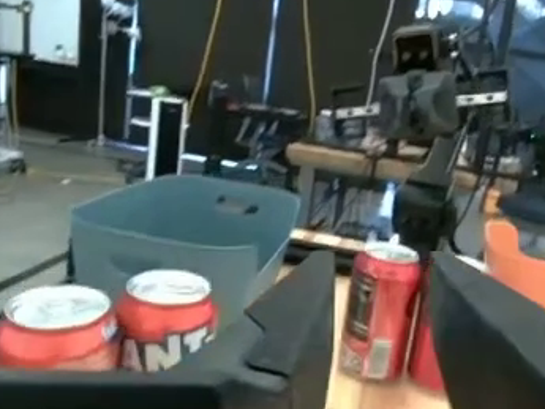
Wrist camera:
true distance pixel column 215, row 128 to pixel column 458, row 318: 4.40 metres.
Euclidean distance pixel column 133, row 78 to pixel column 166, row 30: 0.52 metres.
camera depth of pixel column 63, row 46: 4.62 metres.
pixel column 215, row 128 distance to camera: 4.40 metres.
